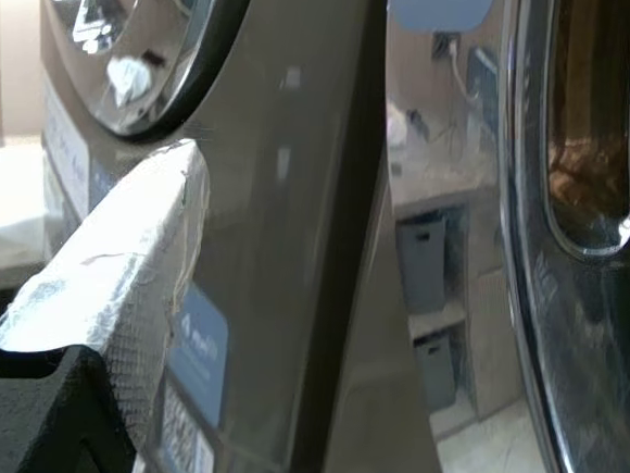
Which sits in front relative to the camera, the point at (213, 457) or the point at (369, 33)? The point at (369, 33).
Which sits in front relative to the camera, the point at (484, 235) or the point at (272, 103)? The point at (484, 235).
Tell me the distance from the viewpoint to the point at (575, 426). About 15.4 centimetres.
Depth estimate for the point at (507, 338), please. About 16.3 centimetres.
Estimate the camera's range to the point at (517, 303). About 15.9 centimetres.
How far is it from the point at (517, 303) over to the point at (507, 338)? About 1.0 centimetres.
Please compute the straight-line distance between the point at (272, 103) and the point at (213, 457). About 27.5 centimetres.
